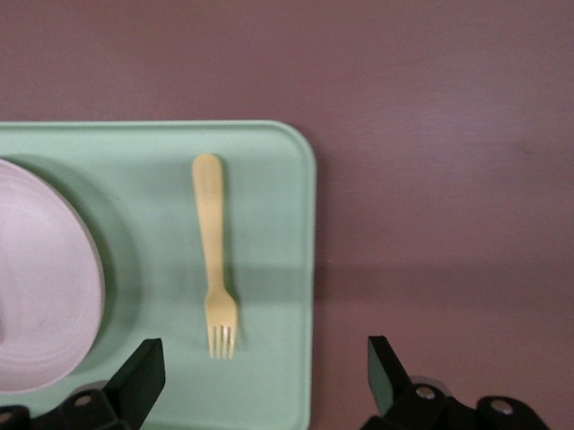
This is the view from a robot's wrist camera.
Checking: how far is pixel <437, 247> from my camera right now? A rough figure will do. I'd say 25 centimeters.
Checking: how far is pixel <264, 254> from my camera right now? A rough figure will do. I'd say 26 centimeters.
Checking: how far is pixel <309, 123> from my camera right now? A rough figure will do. I'd say 24 centimeters.
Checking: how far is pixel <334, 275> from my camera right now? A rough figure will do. I'd say 26 centimeters.
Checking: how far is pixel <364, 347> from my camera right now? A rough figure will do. I'd say 27 centimeters.
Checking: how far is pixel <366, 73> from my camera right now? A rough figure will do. I'd say 23 centimeters.
